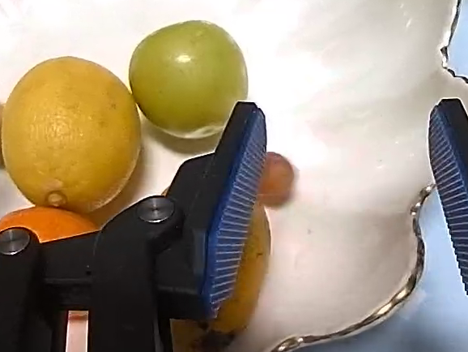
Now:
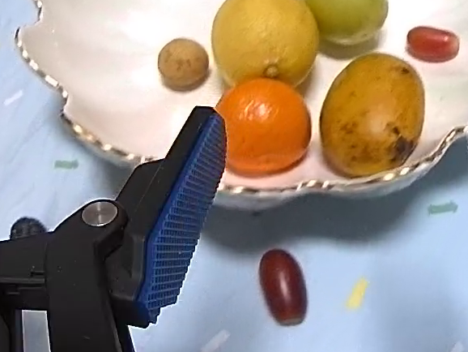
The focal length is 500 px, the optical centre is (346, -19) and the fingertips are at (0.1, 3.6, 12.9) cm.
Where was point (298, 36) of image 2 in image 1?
[93, 147]
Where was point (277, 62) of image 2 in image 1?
[60, 186]
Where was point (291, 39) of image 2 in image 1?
[81, 154]
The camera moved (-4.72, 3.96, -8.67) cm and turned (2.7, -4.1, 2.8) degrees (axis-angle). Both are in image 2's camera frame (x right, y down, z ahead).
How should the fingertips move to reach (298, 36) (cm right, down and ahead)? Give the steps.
Match in image 1: (93, 147)
Lens distortion: too large to triangulate
Depth by eye ≈ 23.2 cm
Right of the camera = (x − centre x) × depth / focal length = (298 − 346) × 23.2 / 500 = -2.2 cm
Down from the camera = (y − centre y) × depth / focal length = (36 − (-19)) × 23.2 / 500 = 2.6 cm
From the fingertips = (right, down, depth) − fingertips = (-2.2, 2.6, 23.2) − (0.1, 3.6, 12.9) = (-2.3, -1.0, 10.3) cm
Is that point where the fingertips would close? no
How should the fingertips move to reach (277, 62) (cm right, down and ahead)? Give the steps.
Match in image 1: (60, 186)
Lens distortion: too large to triangulate
Depth by eye ≈ 22.3 cm
Right of the camera = (x − centre x) × depth / focal length = (277 − 346) × 22.3 / 500 = -3.1 cm
Down from the camera = (y − centre y) × depth / focal length = (62 − (-19)) × 22.3 / 500 = 3.6 cm
From the fingertips = (right, down, depth) − fingertips = (-3.1, 3.6, 22.3) − (0.1, 3.6, 12.9) = (-3.2, 0.0, 9.4) cm
Is that point where the fingertips would close? no
